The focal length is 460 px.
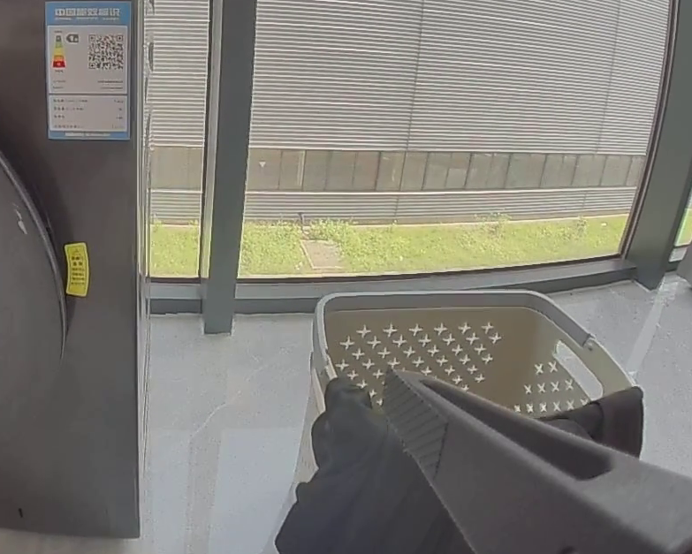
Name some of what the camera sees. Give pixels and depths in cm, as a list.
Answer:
- basket [458,345]: 75.2 cm
- garment [353,533]: 44.3 cm

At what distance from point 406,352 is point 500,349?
159mm

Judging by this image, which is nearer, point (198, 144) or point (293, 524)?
point (293, 524)

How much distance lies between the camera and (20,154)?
285 mm

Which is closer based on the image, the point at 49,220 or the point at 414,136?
the point at 49,220

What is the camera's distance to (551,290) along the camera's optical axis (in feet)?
5.01

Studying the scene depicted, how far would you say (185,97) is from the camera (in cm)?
87.9

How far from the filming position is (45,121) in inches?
11.03

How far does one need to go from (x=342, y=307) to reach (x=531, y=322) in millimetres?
302

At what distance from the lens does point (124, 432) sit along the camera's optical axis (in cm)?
47.3

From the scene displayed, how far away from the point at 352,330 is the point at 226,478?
33.6 cm

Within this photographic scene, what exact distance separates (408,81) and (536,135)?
460 mm

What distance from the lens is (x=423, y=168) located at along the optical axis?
1.23 metres

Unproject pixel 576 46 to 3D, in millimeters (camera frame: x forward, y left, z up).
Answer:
(1228, -701, 589)

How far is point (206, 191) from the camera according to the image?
0.93 meters

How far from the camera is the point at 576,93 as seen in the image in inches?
51.32

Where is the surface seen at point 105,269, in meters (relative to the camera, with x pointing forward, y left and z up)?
(0.364, 0.203, 0.000)

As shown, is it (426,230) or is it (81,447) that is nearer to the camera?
(81,447)
